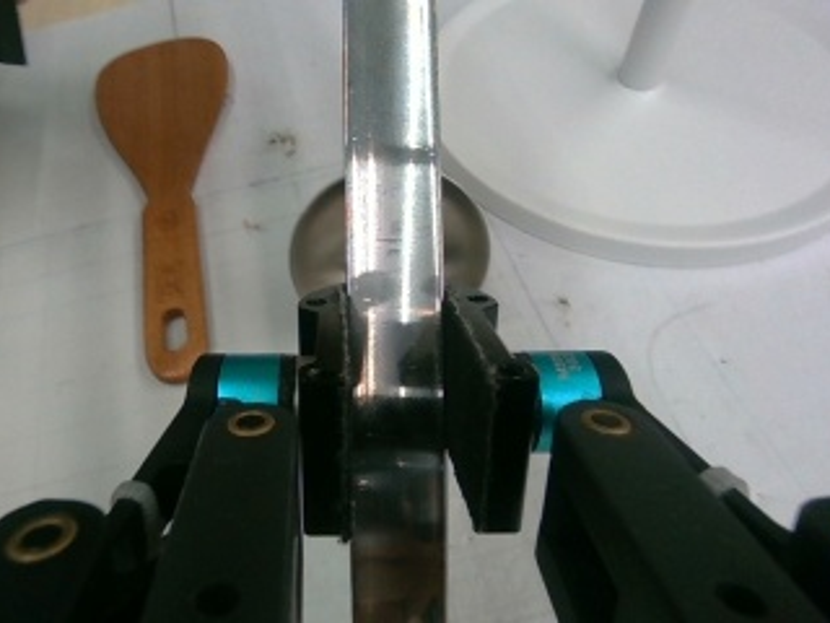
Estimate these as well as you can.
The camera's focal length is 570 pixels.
In this image, is the handle at (172, 279) narrower than 1.5 centimetres? (yes/no)
Answer:
No.
Between the handle at (172, 279) and the wooden spoon, what's closest to the camera?
Answer:
handle
